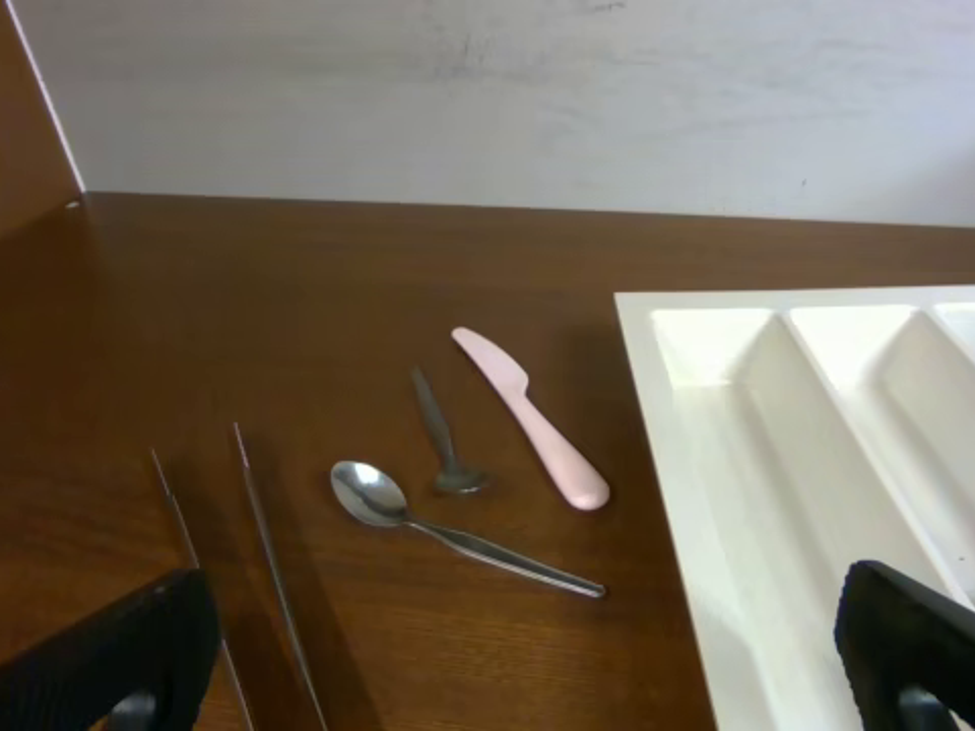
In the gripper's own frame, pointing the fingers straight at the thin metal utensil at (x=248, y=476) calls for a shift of 14.7 centimetres left and 12.8 centimetres down.
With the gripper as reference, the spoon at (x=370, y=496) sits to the left.
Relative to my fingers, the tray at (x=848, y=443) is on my right.
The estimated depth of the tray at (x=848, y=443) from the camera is 29.6 centimetres.
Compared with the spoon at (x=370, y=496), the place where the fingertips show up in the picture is lower.
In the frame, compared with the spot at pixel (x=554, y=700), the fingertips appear higher.
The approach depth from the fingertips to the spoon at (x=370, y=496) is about 19.5 centimetres.
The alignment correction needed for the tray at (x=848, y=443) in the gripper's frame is 14.2 centimetres right and 8.9 centimetres down.
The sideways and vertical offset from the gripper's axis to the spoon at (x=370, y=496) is 8.0 centimetres left and 13.0 centimetres down.
